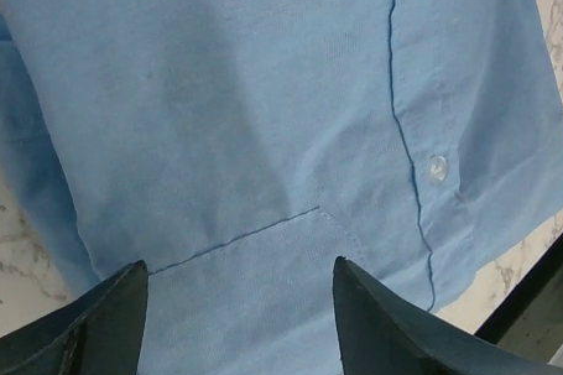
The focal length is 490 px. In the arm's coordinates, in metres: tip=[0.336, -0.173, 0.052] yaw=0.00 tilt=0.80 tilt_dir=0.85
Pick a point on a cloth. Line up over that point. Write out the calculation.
Cloth: at (229, 99)
Going straight down, the gripper lands at: (190, 242)
Error right in the image ≈ 0.019 m
Error up in the image ≈ 0.049 m
Image right, in the arm's axes = (cos(yaw), sin(yaw)) = (cos(0.00), sin(0.00)) = (1.000, 0.000)
Image up, in the arm's axes = (-sin(yaw), cos(yaw)) = (0.000, 1.000)
Move = error right · image right + error up · image up = 0.019 · (1.000, 0.000) + 0.049 · (0.000, 1.000) = (0.019, 0.049) m
Goal = tip + move = (0.336, -0.173) + (0.019, 0.049) = (0.355, -0.124) m
Length of the move = √(0.019² + 0.049²) = 0.053 m
Already lined up (within 0.02 m)? 0.053 ≥ 0.02, so no
